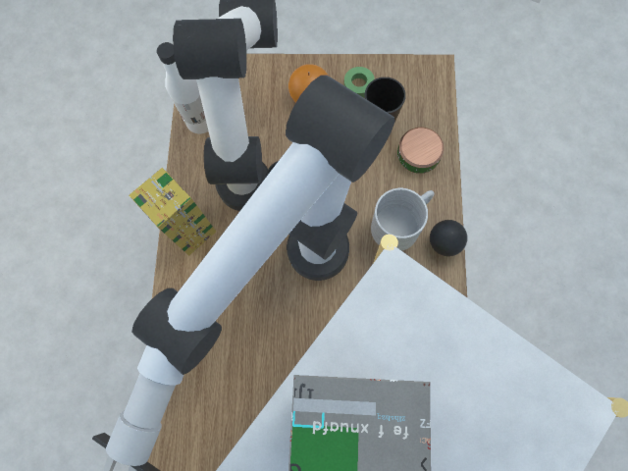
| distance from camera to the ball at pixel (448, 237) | 36 inches |
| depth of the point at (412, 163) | 38 inches |
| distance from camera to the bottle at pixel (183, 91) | 36 inches |
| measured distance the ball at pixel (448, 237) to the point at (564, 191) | 51 inches |
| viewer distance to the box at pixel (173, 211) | 32 inches |
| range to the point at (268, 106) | 42 inches |
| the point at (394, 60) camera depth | 42 inches |
